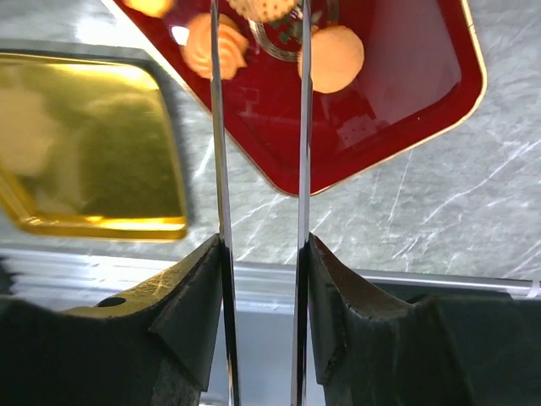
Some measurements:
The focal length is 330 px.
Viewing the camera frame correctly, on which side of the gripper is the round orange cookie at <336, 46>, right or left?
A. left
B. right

B.

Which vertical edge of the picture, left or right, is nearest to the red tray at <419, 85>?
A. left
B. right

B.

